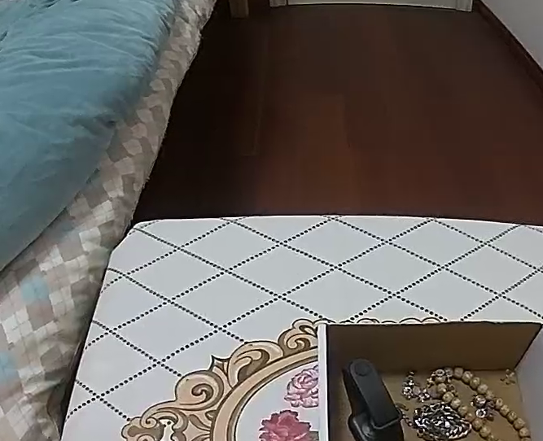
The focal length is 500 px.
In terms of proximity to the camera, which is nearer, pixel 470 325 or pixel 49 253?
pixel 470 325

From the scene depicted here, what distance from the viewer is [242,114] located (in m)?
1.51

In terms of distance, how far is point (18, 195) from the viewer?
0.46 meters

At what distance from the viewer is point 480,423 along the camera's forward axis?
13.51 inches

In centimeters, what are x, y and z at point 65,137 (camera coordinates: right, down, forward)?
(-22.4, -10.2, 51.7)

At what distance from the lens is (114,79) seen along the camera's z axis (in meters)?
0.60

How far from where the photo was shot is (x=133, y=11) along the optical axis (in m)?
0.72

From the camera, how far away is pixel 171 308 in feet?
1.50

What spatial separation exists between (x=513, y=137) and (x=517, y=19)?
2.270ft

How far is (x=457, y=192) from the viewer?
3.973 ft

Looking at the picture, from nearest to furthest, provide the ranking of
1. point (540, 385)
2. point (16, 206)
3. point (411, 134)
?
1. point (540, 385)
2. point (16, 206)
3. point (411, 134)

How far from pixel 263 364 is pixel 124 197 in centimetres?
32.0

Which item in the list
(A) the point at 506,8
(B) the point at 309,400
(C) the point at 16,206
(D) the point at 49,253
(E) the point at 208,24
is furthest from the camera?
(E) the point at 208,24

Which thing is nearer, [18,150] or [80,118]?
[18,150]

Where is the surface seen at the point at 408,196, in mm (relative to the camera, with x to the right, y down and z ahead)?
(332, -68, 1205)

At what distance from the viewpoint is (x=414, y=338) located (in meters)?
0.35

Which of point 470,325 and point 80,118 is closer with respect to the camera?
point 470,325

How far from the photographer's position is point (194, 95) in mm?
1626

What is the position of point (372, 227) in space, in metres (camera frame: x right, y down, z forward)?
(0.104, 0.005, 0.513)

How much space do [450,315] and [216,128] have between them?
114.4cm

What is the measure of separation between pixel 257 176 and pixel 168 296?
844mm

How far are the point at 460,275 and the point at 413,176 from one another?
0.83 meters

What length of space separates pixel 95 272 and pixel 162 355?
16.0cm
